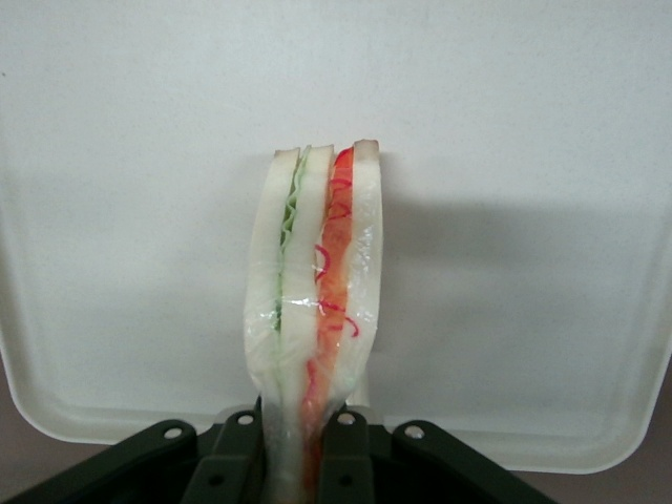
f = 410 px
Camera distance of the sandwich at 314,305? Answer in cm.
=> 13.2
Camera distance of the surface at 267,133? Answer in cm.
=> 20.5
Camera distance of the surface at 187,95? Answer in cm.
=> 20.1
Camera distance of the surface at 439,30? Answer in cm.
=> 18.8
Camera distance of the surface at 566,207? Answer in cm.
=> 20.9
Camera distance of the surface at 358,348? Answer in cm.
=> 13.2
